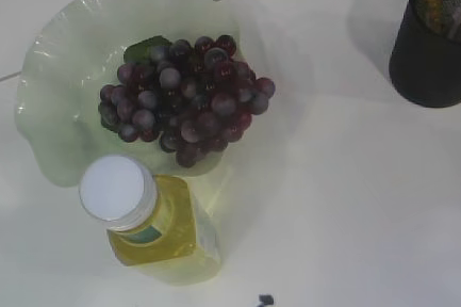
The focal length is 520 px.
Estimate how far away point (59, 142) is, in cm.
49.7
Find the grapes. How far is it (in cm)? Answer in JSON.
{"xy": [187, 99], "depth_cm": 43.8}
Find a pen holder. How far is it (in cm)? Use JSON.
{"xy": [443, 55], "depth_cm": 38.9}
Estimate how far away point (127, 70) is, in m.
0.464
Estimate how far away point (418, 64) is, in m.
0.418
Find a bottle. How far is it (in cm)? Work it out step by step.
Position in the image: (157, 230)
Edges: (111, 246), (191, 194)
Apparent size = sqrt((191 - 111)**2 + (246 - 194)**2) = 95 px
Real size ~ 6.4 cm
Depth = focal length * real size / apparent size = 520 * 6.4 / 95 = 35.0 cm
